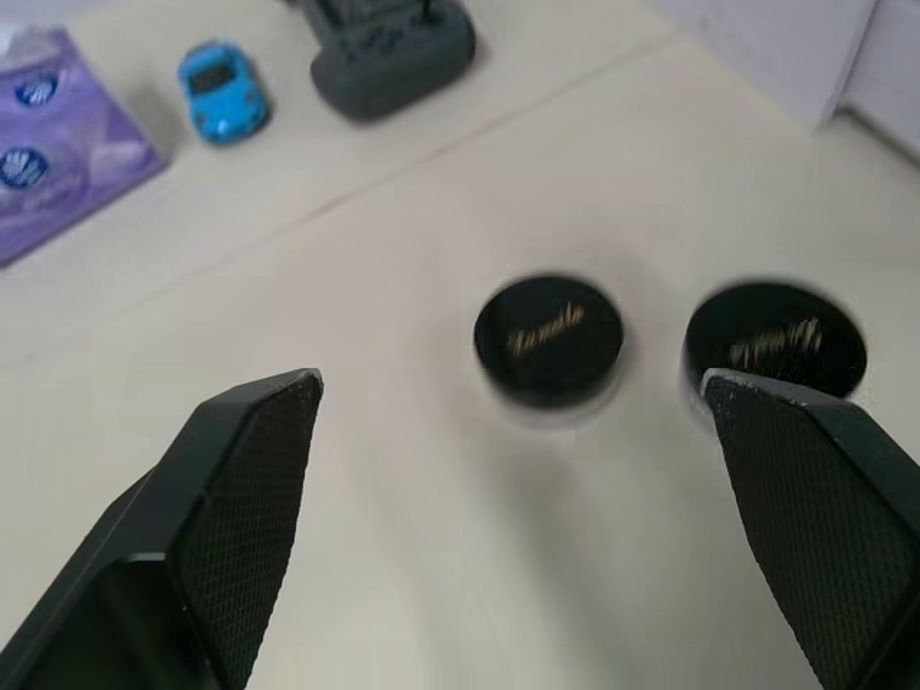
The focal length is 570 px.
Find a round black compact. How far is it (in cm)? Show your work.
Location: (548, 337)
Endpoints: (475, 342), (623, 342)
Apparent size = 623 - 475 = 148 px
True size ≈ 5.0 cm
Distance = focal length * true size / apparent size = 570 * 5.0 / 148 = 19.3 cm
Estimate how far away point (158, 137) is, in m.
0.377
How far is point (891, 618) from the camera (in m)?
0.058
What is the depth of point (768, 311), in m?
0.178
